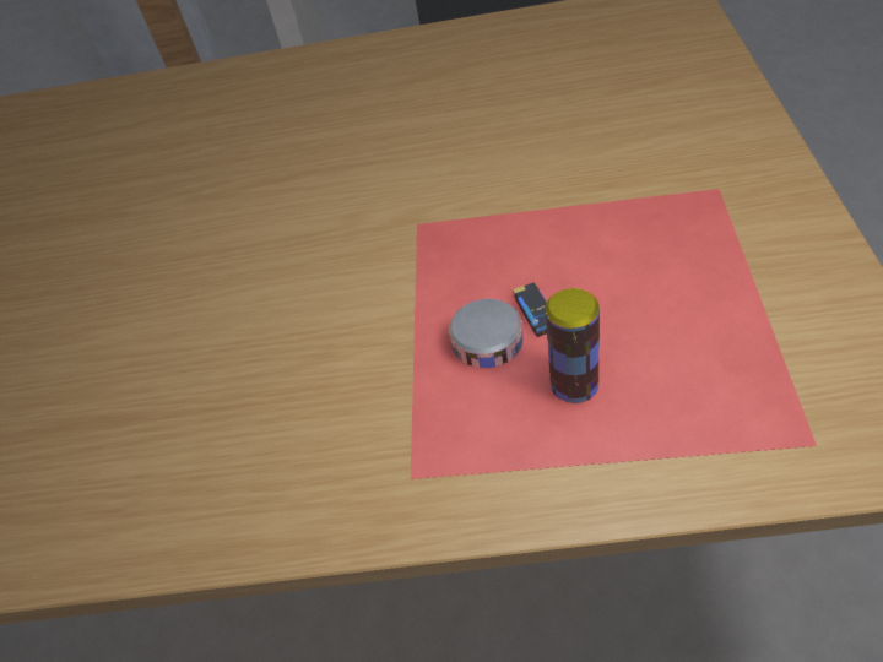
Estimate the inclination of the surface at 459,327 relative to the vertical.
89 deg
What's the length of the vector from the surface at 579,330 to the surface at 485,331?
160 millimeters
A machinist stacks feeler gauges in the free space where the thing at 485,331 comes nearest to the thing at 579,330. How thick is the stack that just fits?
52 millimeters
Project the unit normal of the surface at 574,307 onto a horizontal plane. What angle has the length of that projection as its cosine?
90 deg
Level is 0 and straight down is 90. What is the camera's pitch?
48 deg
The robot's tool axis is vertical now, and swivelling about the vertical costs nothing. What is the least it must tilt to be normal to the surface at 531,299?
0 deg
